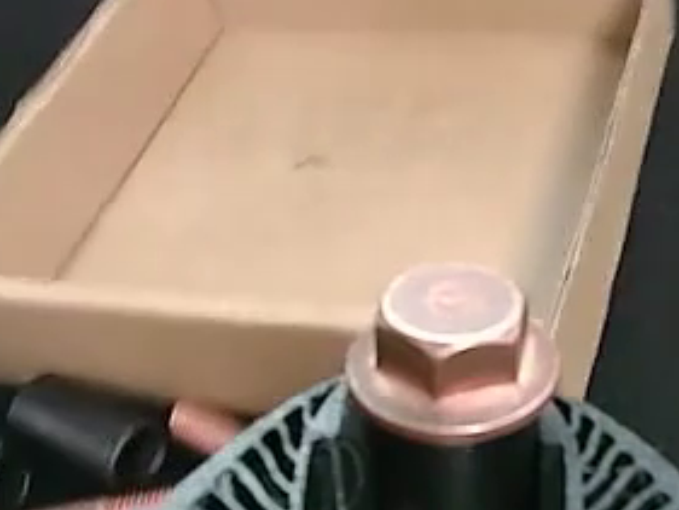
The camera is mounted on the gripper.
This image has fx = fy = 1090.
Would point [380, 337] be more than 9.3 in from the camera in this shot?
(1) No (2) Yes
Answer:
1
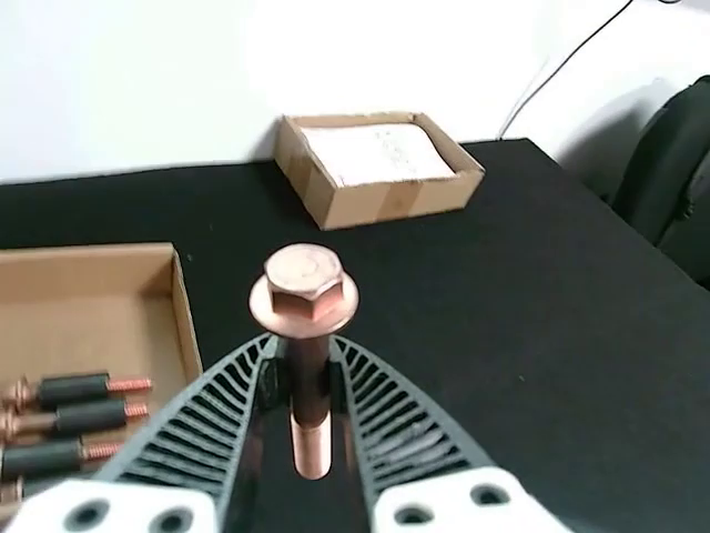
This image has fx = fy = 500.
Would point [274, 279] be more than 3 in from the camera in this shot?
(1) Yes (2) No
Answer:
1
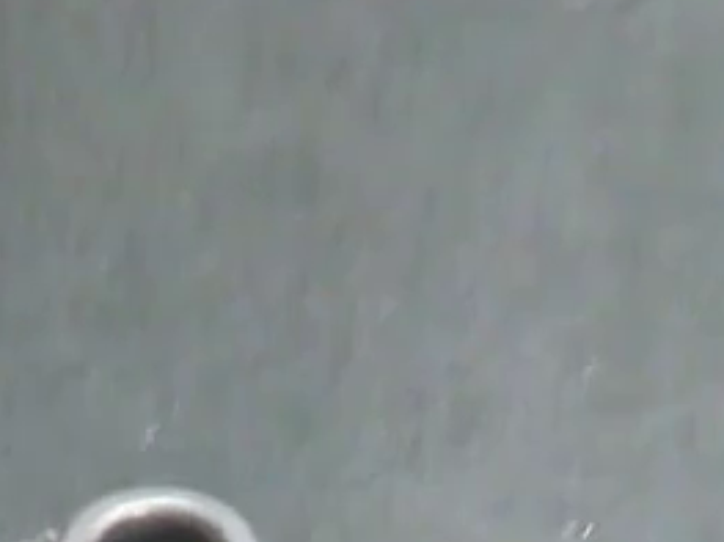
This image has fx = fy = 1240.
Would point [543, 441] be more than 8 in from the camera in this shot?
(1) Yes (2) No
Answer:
1
